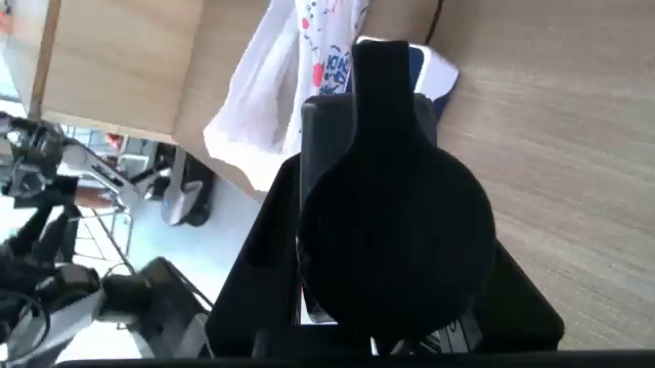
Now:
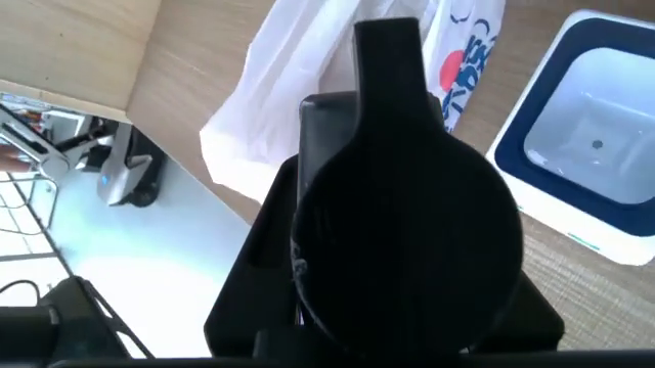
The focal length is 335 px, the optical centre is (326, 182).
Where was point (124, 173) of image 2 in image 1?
[181, 197]
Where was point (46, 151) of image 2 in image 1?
[122, 184]
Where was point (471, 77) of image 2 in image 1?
[341, 77]
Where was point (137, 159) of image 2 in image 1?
[191, 185]
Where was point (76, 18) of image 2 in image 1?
[137, 77]
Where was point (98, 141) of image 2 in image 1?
[160, 173]
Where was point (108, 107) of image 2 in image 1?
[160, 133]
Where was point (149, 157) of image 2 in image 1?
[200, 183]
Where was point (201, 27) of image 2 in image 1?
[214, 70]
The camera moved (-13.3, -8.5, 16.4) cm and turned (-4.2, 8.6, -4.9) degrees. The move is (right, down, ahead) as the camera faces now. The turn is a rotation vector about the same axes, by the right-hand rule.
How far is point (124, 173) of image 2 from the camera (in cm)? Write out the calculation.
Same point in image 1: (181, 197)
Lens distortion: small
With the camera's turn undone = (181, 197) rotated by (4.2, -8.6, 4.9) degrees = (117, 157)
Shift in y = 157 − 173 = -16 px
Pixels from centre = 157 − 182 = -25 px
Depth = (focal length × move down − pixels from centre × move ahead) / shift = (335 × (-8.5) − (-25) × 16.4) / (-16) = (-2847.5 − (-410)) / (-16) = -2437.5 / (-16) = 152.3 cm
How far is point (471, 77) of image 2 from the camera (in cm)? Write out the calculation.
Same point in image 1: (341, 77)
Lens distortion: small
With the camera's turn undone = (341, 77) rotated by (4.2, -8.6, 4.9) degrees = (301, 49)
Shift in x = 301 − 471 = -170 px
Pixels from centre = 301 − 326 = -25 px
Depth = (focal length × move right − pixels from centre × move ahead) / shift = (335 × (-13.3) − (-25) × 16.4) / (-170) = (-4455.5 − (-410)) / (-170) = -4045.5 / (-170) = 23.8 cm
